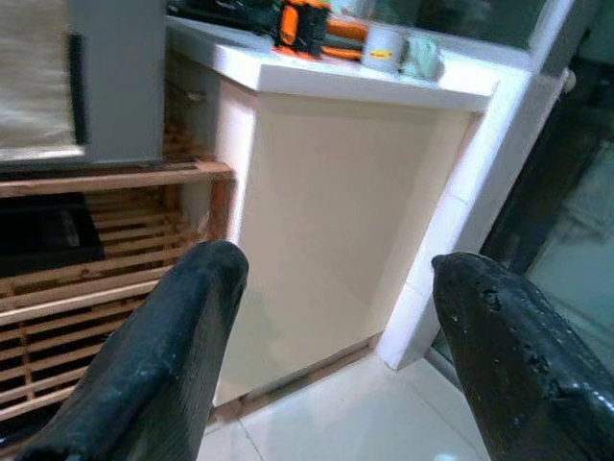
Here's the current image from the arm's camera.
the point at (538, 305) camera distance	0.069 m
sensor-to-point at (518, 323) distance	0.066 m
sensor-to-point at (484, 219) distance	0.970 m
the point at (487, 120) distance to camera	0.847 m
